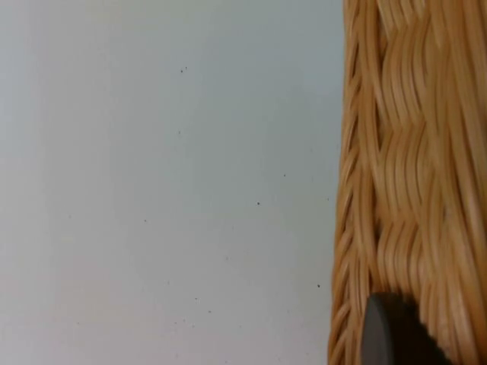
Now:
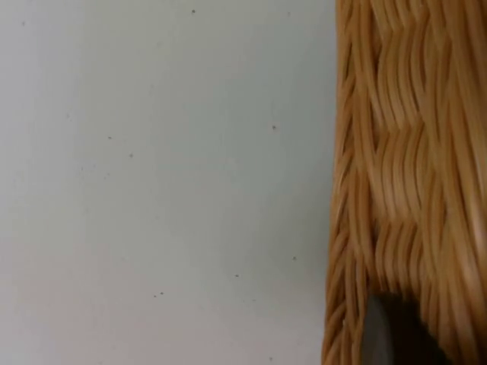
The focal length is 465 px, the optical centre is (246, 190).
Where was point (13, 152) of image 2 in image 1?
[130, 308]
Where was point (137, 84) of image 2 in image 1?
[217, 256]
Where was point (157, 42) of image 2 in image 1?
[232, 226]
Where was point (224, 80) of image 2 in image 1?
[279, 251]
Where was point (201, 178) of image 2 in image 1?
[262, 326]
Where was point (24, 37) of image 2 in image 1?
[145, 228]
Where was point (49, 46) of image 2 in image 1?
[160, 233]
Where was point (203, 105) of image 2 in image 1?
[264, 269]
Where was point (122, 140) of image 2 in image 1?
[204, 297]
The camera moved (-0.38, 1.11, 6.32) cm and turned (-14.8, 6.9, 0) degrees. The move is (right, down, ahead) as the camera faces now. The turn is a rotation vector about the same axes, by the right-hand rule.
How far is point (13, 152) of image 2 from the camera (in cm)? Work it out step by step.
Match in image 1: (130, 308)
Lens distortion: small
Without the rotation = (130, 308) rotated by (14.8, -6.9, 0) degrees = (73, 187)
Disparity in x = 73 - 13 = 60 px
Pixels from centre = 73 - 246 = -173 px
Depth = (focal length * move right - pixels from centre * move ahead) / disparity = (465 * (-0.38) - (-173) * 6.32) / 60 = (-176.7 - (-1093.36)) / 60 = 916.66 / 60 = 15.3 cm
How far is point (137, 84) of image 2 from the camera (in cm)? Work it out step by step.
Match in image 1: (217, 256)
Lens distortion: small
Without the rotation = (217, 256) rotated by (14.8, -6.9, 0) degrees = (160, 135)
Disparity in y = 135 - 84 = 51 px
Pixels from centre = 135 - 190 = -55 px
Depth = (focal length * move down - pixels from centre * move ahead) / disparity = (465 * 1.11 - (-55) * 6.32) / 51 = (516.15 - (-347.6)) / 51 = 863.75 / 51 = 16.9 cm
